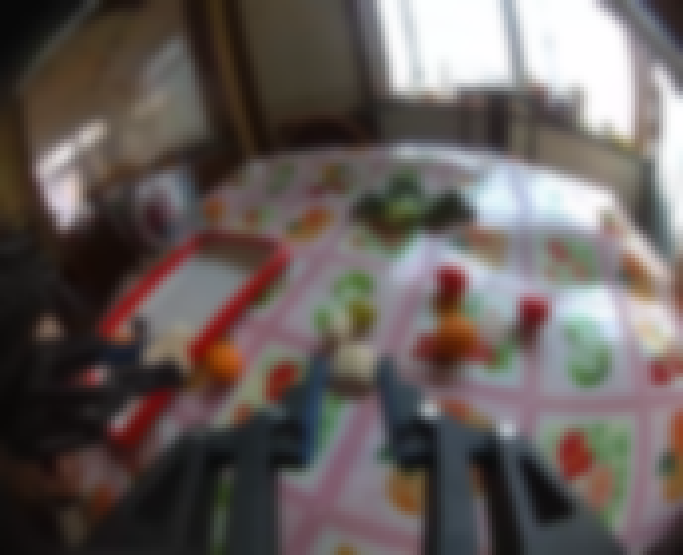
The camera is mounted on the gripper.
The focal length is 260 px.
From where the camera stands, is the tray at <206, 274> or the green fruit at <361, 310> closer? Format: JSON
{"result": "green fruit"}

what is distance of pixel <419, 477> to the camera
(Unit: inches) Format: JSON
{"result_in": 5.5}

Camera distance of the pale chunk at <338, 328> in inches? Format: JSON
{"result_in": 8.5}

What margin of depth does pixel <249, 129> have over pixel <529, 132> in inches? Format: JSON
{"result_in": 24.6}

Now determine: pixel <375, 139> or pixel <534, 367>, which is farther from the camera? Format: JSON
{"result": "pixel <375, 139>"}

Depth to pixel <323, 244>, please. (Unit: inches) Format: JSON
{"result_in": 13.6}

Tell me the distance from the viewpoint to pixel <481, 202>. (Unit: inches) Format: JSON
{"result_in": 13.3}

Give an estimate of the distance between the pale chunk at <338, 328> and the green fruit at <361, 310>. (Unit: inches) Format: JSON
{"result_in": 1.1}

